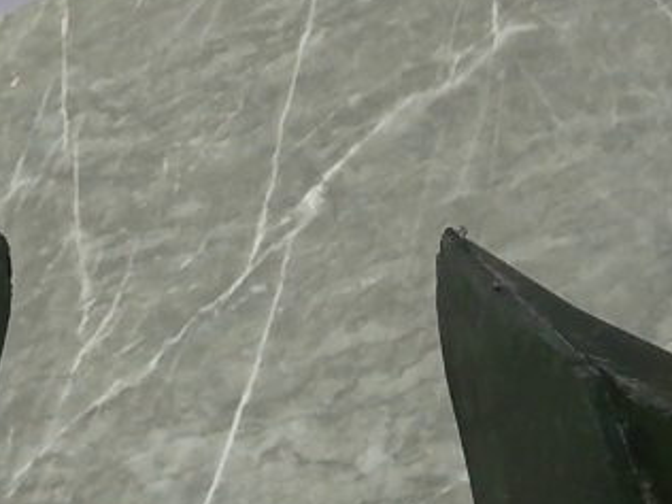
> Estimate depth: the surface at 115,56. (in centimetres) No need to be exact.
Looks like 57 cm.
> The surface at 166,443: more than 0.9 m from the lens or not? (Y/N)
N
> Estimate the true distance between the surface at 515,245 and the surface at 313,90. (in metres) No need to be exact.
Around 0.16 m, point to point.
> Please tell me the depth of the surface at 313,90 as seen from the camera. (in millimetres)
About 482 mm from the camera.
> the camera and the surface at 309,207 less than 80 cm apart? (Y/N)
Y
